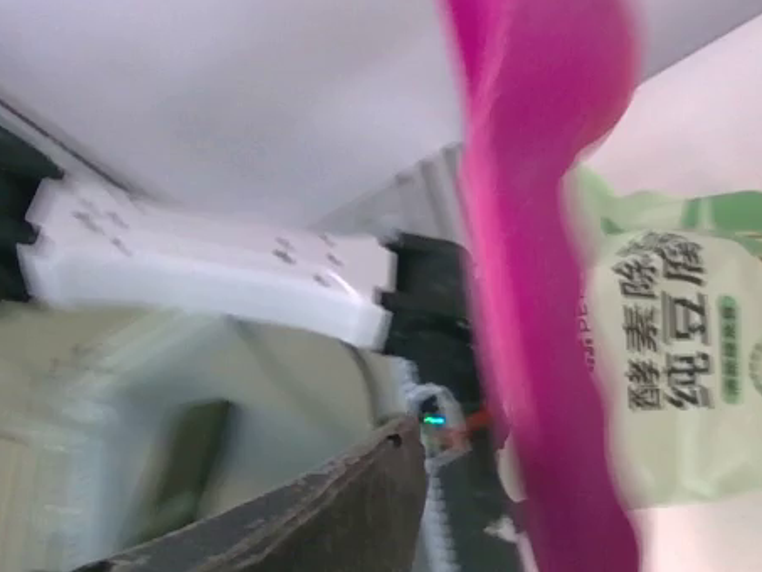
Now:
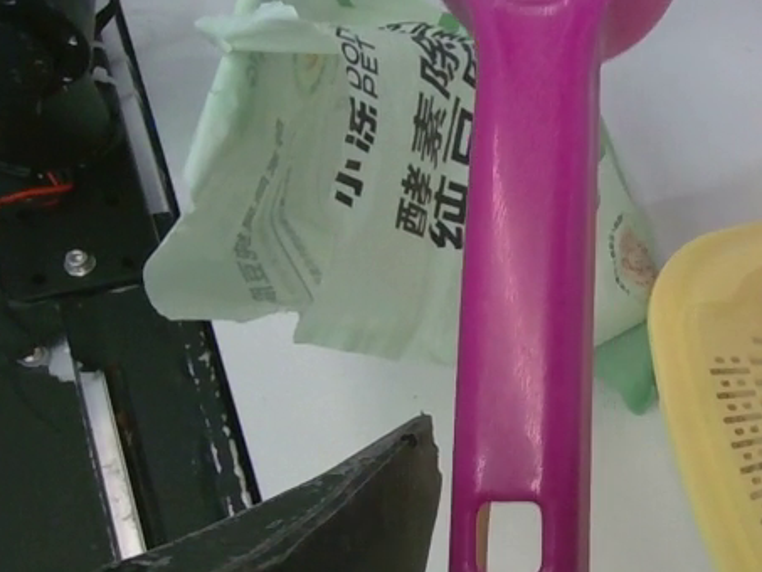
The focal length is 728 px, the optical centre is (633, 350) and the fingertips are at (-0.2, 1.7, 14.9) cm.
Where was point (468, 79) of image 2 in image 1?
[671, 276]
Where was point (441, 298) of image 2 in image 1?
[693, 447]
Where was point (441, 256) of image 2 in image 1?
[683, 415]
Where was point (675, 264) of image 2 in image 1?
out of view
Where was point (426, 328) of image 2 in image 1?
[686, 475]
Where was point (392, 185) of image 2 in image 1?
[618, 381]
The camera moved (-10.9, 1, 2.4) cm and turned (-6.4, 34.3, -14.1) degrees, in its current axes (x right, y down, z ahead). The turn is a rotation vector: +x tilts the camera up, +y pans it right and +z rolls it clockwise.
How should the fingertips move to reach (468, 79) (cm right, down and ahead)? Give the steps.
In image 1: (671, 276)
Lens distortion: small
With the camera's turn undone = (671, 276) rotated by (6.4, -34.3, 14.1) degrees = (225, 124)
Disparity in x = 225 - 468 = -243 px
Pixels from centre = 225 - 633 = -408 px
Depth = (focal length × move right - pixels from centre × move ahead) / disparity = (728 × (-10.9) - (-408) × 2.4) / (-243) = (-7935.2 - (-979.2)) / (-243) = -6956 / (-243) = 28.6 cm
Right of the camera = (x - centre x) × depth / focal length = (468 - 633) × 28.6 / 728 = -6.5 cm
Down from the camera = (y - centre y) × depth / focal length = (79 - 350) × 28.6 / 728 = -10.6 cm
Offset = (right, down, depth) - fingertips = (-6.5, -10.6, 28.6) - (-0.2, 1.7, 14.9) = (-6.3, -12.3, 13.7) cm
Between the fingers? no
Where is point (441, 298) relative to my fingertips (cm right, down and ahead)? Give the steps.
In image 1: (693, 447)
Lens distortion: small
With the camera's turn undone = (693, 447) rotated by (6.4, -34.3, 14.1) degrees = (206, 325)
Disparity in x = 206 - 441 = -235 px
Pixels from centre = 206 - 633 = -427 px
Depth = (focal length × move right - pixels from centre × move ahead) / disparity = (728 × (-10.9) - (-427) × 2.4) / (-235) = (-7935.2 - (-1024.8)) / (-235) = -6910.4 / (-235) = 29.4 cm
Right of the camera = (x - centre x) × depth / focal length = (441 - 633) × 29.4 / 728 = -7.8 cm
Down from the camera = (y - centre y) × depth / focal length = (298 - 350) × 29.4 / 728 = -2.1 cm
Offset = (right, down, depth) - fingertips = (-7.8, -2.1, 29.4) - (-0.2, 1.7, 14.9) = (-7.6, -3.8, 14.5) cm
Between the fingers? no
